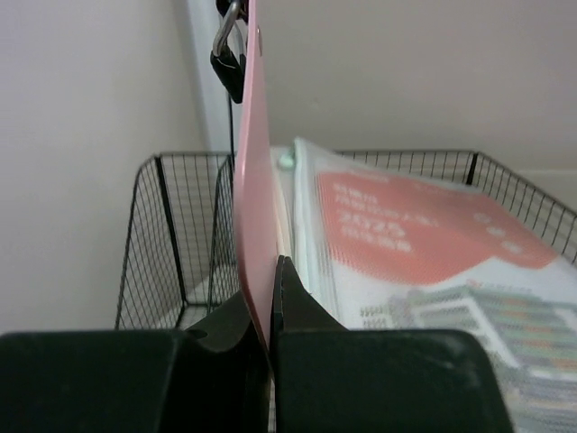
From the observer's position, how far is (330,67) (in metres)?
0.51

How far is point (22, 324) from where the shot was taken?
0.38 m

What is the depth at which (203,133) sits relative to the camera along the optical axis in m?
0.62

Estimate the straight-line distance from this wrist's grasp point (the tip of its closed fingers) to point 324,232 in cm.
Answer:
10.6

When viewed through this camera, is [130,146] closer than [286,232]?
No

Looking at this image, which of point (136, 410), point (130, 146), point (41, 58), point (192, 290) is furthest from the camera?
point (192, 290)

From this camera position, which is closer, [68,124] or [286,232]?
[286,232]

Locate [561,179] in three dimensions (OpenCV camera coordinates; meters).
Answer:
(0.305, -0.045, 0.396)

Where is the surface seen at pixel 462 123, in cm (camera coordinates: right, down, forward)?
(21.4, -12.0, 44.1)

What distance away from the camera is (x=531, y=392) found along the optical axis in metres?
0.17

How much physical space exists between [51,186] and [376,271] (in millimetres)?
362

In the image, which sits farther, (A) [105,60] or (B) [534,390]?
(A) [105,60]

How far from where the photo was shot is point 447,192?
0.40m

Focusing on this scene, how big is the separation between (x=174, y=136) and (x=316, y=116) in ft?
0.74

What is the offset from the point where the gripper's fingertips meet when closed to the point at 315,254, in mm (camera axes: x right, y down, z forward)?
(21, 3, 71)

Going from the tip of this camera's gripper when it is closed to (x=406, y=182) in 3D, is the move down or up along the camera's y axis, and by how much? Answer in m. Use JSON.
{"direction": "up", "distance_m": 0.059}

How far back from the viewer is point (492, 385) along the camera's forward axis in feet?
0.10

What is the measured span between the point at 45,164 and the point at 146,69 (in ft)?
0.64

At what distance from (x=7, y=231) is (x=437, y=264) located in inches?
15.95

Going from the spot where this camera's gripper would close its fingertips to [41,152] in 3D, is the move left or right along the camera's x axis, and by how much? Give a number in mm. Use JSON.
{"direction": "left", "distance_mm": 260}

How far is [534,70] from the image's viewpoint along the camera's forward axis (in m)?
0.38

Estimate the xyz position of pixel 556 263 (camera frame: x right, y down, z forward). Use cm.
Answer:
(21.8, 3.7, 28.8)

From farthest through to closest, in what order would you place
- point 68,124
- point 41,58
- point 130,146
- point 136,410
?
point 130,146 → point 68,124 → point 41,58 → point 136,410

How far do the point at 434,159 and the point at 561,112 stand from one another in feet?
0.45

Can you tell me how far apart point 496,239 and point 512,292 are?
0.276ft

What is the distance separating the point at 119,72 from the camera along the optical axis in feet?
1.47

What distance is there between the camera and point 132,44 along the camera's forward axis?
18.12 inches
